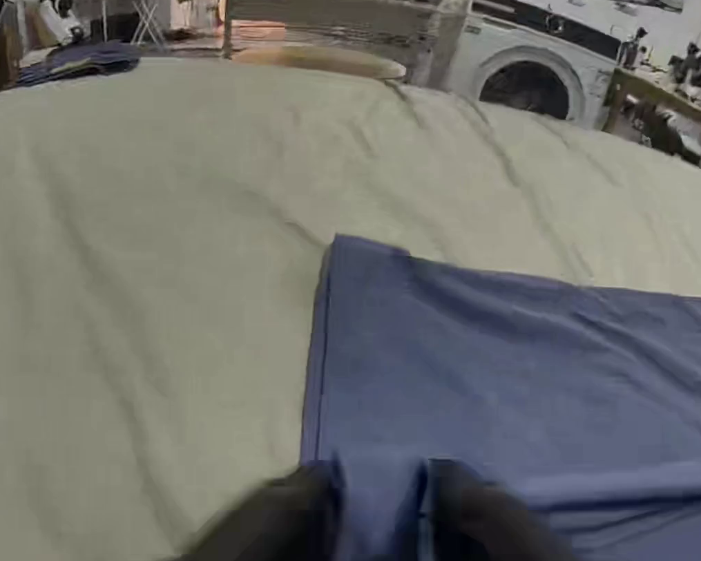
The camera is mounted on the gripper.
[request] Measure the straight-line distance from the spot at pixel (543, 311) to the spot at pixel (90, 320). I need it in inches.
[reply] Somewhere around 12 inches.
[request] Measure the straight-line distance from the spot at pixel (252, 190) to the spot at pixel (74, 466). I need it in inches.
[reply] Somewhere around 10 inches.
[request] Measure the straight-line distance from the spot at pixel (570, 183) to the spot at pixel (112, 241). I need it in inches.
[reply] Somewhere around 21 inches.
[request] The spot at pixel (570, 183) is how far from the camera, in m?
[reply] Roughly 0.48 meters.
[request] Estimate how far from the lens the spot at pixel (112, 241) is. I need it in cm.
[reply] Roughly 26 centimeters.
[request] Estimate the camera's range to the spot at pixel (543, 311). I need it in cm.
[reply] Approximately 26 centimeters.
